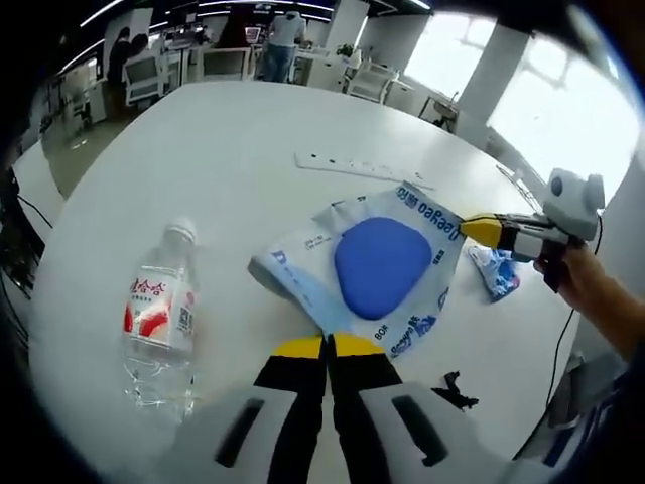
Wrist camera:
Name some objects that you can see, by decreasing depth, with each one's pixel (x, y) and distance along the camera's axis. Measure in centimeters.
- white office chair: [404, 98], 252.3 cm
- white office chair: [330, 76], 223.8 cm
- white office chair: [371, 82], 215.4 cm
- white power strip: [308, 160], 33.3 cm
- blue snack wrapper: [496, 266], 25.4 cm
- blue rounded object: [379, 261], 15.7 cm

